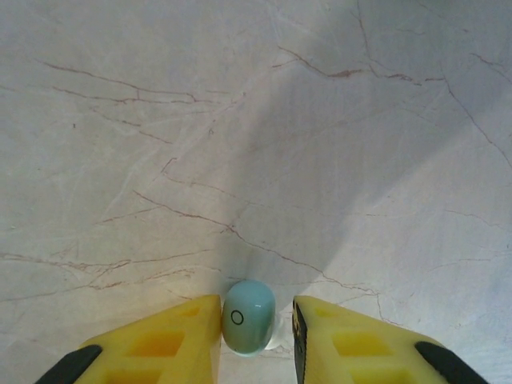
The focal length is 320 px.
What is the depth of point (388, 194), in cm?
11.6
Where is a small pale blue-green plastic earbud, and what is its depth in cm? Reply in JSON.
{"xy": [250, 303], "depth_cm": 8.9}
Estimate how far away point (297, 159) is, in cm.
9.4
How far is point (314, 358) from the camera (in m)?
0.063
